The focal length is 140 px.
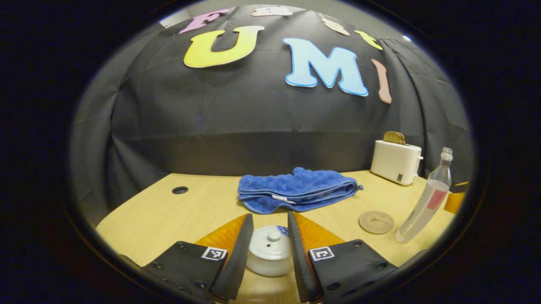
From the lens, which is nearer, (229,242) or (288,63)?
(229,242)

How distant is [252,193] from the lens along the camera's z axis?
311mm

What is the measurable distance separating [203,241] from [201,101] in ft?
1.613

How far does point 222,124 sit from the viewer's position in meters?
0.440

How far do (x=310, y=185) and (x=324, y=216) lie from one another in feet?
0.382

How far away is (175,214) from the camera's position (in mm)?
234

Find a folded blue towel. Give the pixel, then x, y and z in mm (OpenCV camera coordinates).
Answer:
(296, 190), at (68, 106, 341)

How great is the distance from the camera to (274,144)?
1.551ft

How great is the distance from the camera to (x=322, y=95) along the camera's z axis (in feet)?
1.417

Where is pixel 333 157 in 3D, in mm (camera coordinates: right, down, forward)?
(255, 9, 501)

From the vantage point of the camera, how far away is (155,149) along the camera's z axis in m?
0.434

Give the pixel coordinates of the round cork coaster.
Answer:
(376, 221)

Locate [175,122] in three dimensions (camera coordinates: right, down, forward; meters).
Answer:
(-0.363, -0.143, 0.410)

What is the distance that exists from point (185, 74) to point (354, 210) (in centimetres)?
74.7

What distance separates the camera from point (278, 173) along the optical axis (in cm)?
51.5

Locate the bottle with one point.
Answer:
[424, 203]

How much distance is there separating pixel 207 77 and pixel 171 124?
247 millimetres

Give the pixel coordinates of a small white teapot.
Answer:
(270, 253)

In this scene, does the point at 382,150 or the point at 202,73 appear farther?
the point at 382,150

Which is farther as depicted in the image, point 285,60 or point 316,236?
point 285,60

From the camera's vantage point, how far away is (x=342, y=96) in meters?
0.430
